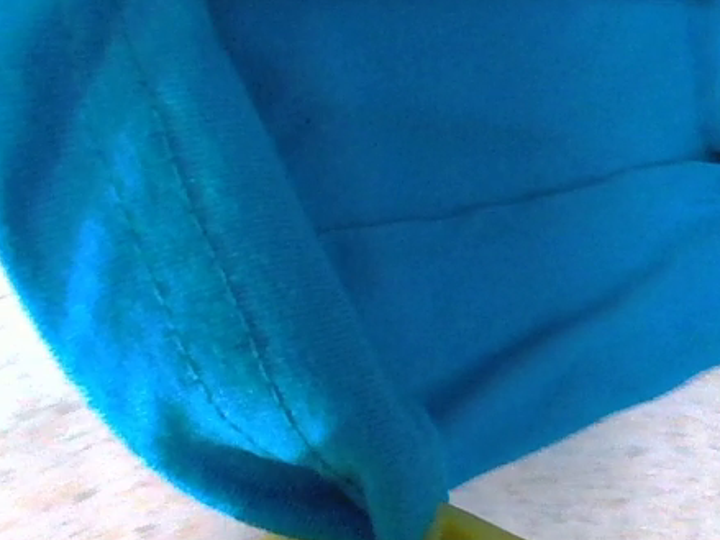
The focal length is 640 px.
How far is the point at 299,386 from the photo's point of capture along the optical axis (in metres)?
0.072

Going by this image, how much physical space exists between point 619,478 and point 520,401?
74mm

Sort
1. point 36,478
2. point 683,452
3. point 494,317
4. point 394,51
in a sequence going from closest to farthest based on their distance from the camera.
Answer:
point 36,478 < point 394,51 < point 494,317 < point 683,452

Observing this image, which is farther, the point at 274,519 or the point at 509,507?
the point at 509,507

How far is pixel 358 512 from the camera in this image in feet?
0.252

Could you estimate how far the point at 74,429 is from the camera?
17.8cm

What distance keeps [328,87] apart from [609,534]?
22.2 centimetres

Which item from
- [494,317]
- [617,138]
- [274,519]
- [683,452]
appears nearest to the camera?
[274,519]

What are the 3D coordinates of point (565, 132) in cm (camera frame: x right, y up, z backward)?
(8.0, 5.3, -24.8)

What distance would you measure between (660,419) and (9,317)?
262mm

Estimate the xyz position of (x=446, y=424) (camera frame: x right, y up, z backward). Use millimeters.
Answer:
(31, -54, -223)

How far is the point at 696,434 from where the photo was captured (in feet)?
0.971

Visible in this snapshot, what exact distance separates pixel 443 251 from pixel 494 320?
0.034 metres

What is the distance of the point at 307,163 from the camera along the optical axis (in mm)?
203

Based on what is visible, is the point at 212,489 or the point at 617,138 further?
the point at 617,138

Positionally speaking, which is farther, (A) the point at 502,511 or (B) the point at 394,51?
(A) the point at 502,511

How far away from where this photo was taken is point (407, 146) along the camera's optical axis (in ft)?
0.708

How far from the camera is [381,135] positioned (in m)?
0.211

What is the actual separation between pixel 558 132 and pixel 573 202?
0.028 meters

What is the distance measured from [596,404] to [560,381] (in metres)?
0.024

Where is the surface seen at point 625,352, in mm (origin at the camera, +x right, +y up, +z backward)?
(114, -35, -268)

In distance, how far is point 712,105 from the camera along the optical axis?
0.285 m

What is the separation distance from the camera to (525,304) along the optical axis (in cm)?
24.2
